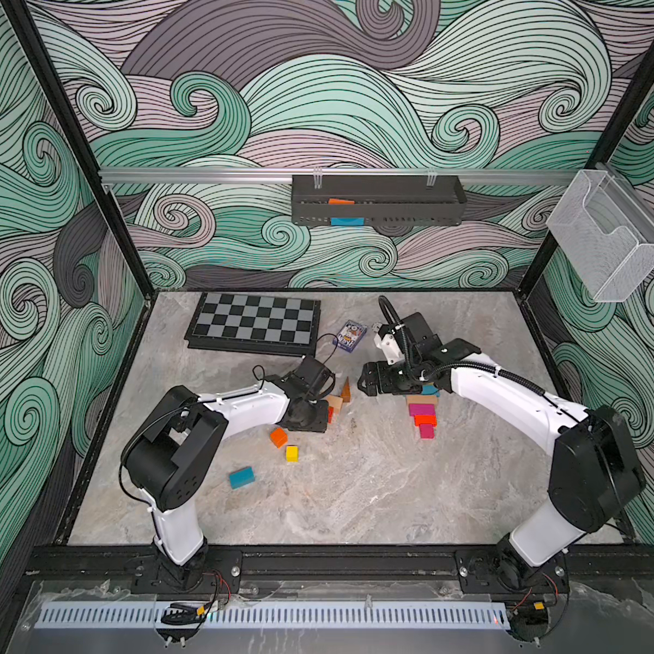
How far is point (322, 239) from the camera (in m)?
1.134
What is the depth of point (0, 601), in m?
0.699
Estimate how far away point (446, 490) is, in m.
0.856
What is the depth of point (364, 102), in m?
0.855
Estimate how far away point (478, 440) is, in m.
0.923
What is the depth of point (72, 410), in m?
0.903
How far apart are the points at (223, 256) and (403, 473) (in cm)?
78.4
